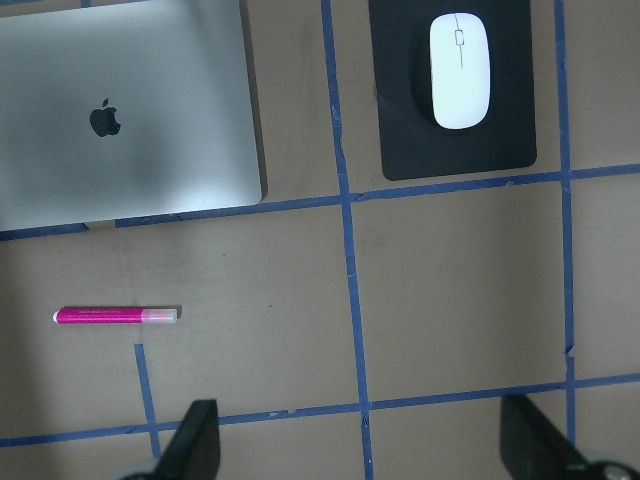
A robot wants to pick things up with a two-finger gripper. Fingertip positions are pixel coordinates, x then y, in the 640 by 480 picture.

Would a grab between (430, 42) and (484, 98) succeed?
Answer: No

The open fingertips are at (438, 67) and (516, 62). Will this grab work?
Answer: No

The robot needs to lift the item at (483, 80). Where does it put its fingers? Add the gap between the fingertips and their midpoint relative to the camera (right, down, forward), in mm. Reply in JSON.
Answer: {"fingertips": [[419, 74], [496, 67]], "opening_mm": 79, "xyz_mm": [133, -168, 468]}

